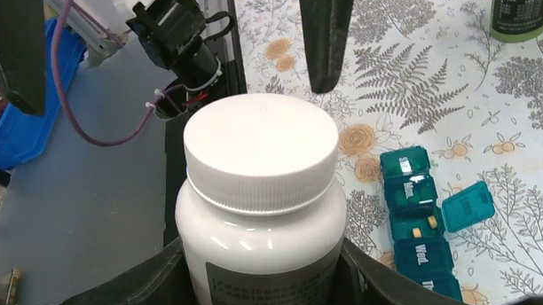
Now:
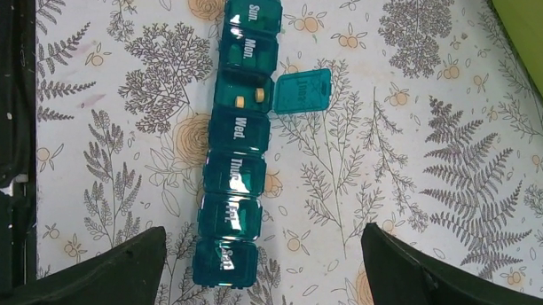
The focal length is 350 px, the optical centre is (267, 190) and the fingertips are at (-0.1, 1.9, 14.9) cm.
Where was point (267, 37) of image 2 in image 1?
[422, 175]
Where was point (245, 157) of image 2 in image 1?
[434, 278]
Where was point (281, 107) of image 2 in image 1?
[455, 225]
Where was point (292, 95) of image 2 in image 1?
[459, 212]
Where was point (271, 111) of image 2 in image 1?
[446, 231]
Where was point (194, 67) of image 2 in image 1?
[372, 218]
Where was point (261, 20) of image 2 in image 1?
[412, 166]
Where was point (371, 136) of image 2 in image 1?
out of view
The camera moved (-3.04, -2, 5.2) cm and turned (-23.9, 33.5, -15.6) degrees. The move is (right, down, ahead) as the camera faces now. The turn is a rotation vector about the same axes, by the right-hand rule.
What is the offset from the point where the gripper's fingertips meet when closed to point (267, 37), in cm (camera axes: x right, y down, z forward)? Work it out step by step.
Same point in image 1: (422, 175)
Lens distortion: small
With the camera's turn undone = (422, 175) rotated by (23.9, -33.5, 15.6) degrees = (231, 38)
Shift in x = 231 - 267 = -36 px
Pixels from centre = 231 - 267 = -36 px
Depth = (focal length * move right - pixels from centre * move ahead) / shift = (350 * (-3.04) - (-36) * 5.2) / (-36) = (-1064 - (-187.2)) / (-36) = -876.8 / (-36) = 24.4 cm
Right of the camera = (x - centre x) * depth / focal length = (267 - 267) * 24.4 / 350 = 0.0 cm
Down from the camera = (y - centre y) * depth / focal length = (37 - 190) * 24.4 / 350 = -10.7 cm
Offset = (right, down, depth) - fingertips = (0.0, -10.7, 24.4) - (-0.1, 1.9, 14.9) = (0.1, -12.6, 9.5) cm
Between the fingers? no
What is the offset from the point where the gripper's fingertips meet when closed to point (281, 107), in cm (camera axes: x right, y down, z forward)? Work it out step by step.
Same point in image 1: (455, 225)
Lens distortion: small
With the camera's turn undone = (455, 225) rotated by (23.9, -33.5, 15.6) degrees = (241, 96)
Shift in x = 241 - 281 = -40 px
Pixels from centre = 241 - 267 = -26 px
Depth = (focal length * move right - pixels from centre * move ahead) / shift = (350 * (-3.04) - (-26) * 5.2) / (-40) = (-1064 - (-135.2)) / (-40) = -928.8 / (-40) = 23.2 cm
Right of the camera = (x - centre x) * depth / focal length = (281 - 267) * 23.2 / 350 = 0.9 cm
Down from the camera = (y - centre y) * depth / focal length = (107 - 190) * 23.2 / 350 = -5.5 cm
Offset = (right, down, depth) - fingertips = (0.9, -5.5, 23.2) - (-0.1, 1.9, 14.9) = (1.0, -7.4, 8.3) cm
Between the fingers? no
